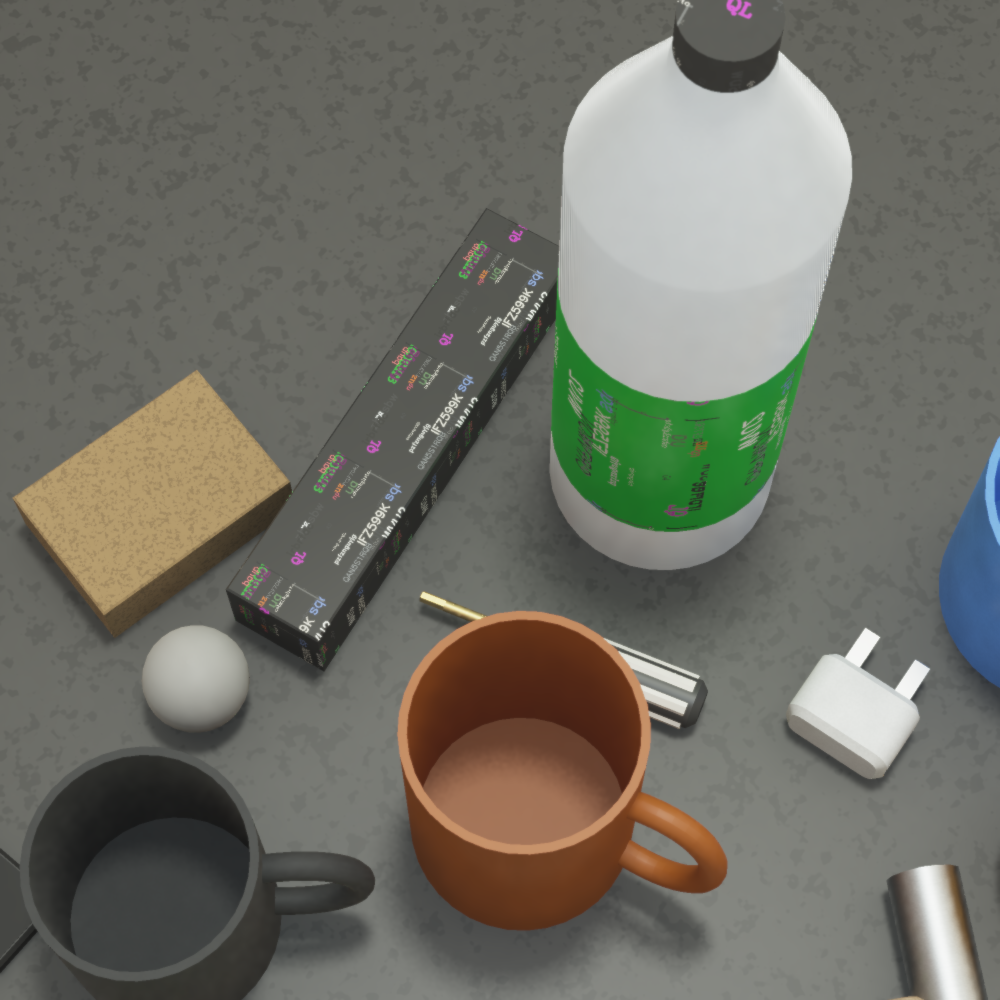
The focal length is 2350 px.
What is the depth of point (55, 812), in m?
0.798
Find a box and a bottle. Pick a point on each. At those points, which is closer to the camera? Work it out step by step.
Box: pixel (399, 442), depth ≈ 89.4 cm
Bottle: pixel (689, 283), depth ≈ 69.7 cm
Depths: 69.7 < 89.4
Answer: bottle
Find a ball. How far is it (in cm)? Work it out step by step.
Location: (195, 679)
Edge pixels: (147, 655), (243, 702)
Span in pixels = sqrt((243 - 147)^2 + (702 - 655)^2) = 107 px
Physical span ≈ 3.9 cm
Distance from the camera = focal length * physical span / span in pixels = 2350 * 3.9 / 107 = 85.7 cm
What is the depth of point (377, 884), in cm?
86.5
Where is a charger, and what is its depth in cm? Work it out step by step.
Location: (856, 710)
Edge pixels: (814, 669), (911, 732)
Span in pixels = sqrt((911 - 814)^2 + (732 - 669)^2) = 116 px
Physical span ≈ 4.2 cm
Distance from the camera = focal length * physical span / span in pixels = 2350 * 4.2 / 116 = 85.1 cm
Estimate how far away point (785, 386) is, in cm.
79.4
